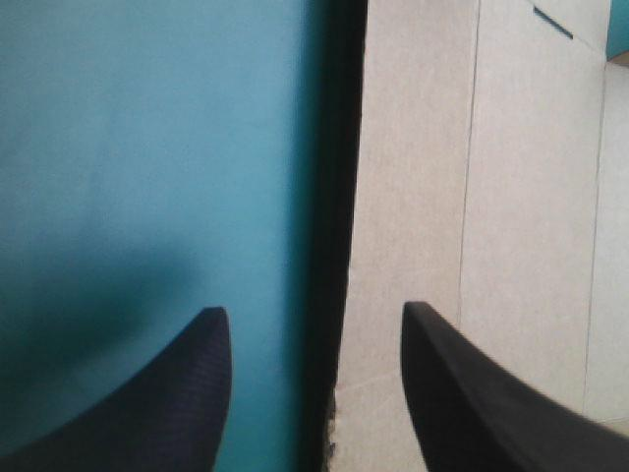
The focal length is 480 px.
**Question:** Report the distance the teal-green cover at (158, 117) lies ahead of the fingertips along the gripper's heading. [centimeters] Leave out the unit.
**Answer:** 3.9

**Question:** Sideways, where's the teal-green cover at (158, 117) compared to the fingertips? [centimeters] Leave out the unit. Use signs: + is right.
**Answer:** -4.5

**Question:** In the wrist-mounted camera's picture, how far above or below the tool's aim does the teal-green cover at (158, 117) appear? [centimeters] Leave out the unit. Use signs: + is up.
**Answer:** +4.8

